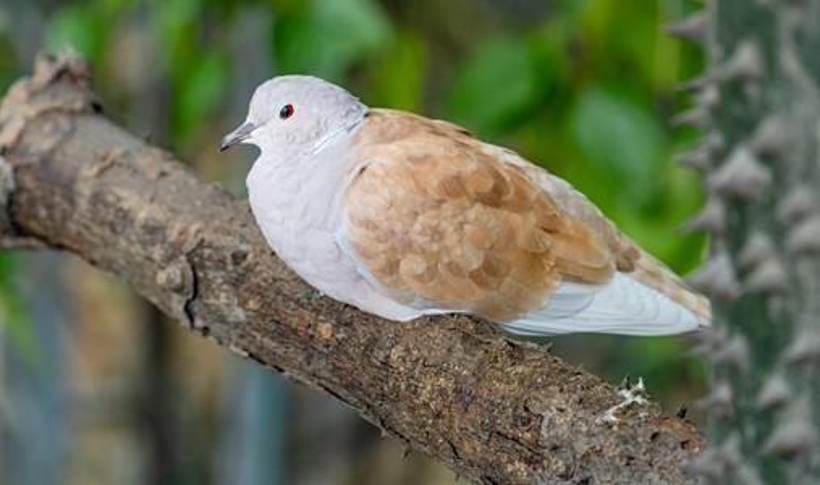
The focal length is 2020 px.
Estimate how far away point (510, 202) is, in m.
0.990
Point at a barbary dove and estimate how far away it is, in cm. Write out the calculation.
Position in the image: (443, 222)
Endpoints: (225, 139), (705, 324)
Size in the image = sqrt((705 - 225)**2 + (324 - 139)**2) = 514 px
Physical size ~ 25.5 cm
Depth = focal length * physical size / size in the image = 2020 * 25.5 / 514 = 100.2 cm
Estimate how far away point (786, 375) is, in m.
0.658
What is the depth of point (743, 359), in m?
0.666
